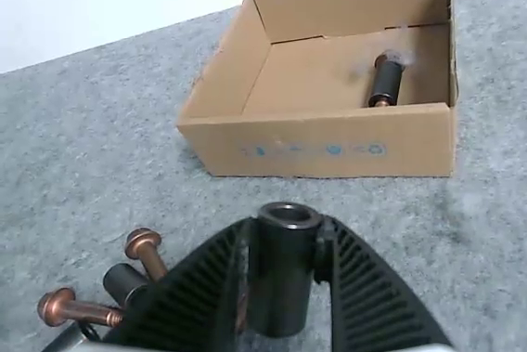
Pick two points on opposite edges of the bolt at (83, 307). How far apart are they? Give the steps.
Physical span ≈ 4.0 cm
Endpoints: (38, 307), (109, 307)
Span in pixels = 109 - 38 = 71 px
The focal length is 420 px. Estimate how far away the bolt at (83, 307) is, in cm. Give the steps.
Depth = focal length * physical span / span in pixels = 420 * 4.0 / 71 = 23.7 cm
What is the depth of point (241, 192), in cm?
26.4
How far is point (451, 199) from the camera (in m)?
0.220
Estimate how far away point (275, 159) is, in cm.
24.9
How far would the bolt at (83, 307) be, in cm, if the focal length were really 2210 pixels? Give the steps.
Depth = focal length * physical span / span in pixels = 2210 * 4.0 / 71 = 124.5 cm
